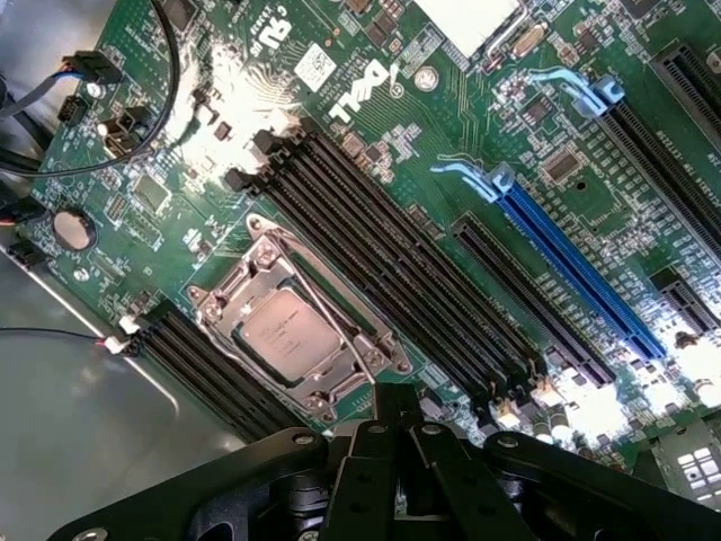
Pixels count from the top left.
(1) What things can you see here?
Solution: Motherboard, processor, memory slots, expansion slots, coin battery, cables, black gripper
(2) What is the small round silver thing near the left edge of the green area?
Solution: A coin cell battery
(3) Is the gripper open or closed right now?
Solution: Closed
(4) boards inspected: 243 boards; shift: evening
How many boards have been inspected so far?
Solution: So far, 243 boards have been inspected.
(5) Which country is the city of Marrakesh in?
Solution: Marrakesh is in Morocco.
(6) How far is the surface at (491, 498) to the surface at (611, 286) (metres)?
Solution: 0.125 m
(7) Distance of the board at (202, 103) from the lens (metres)?
Solution: 0.182 m
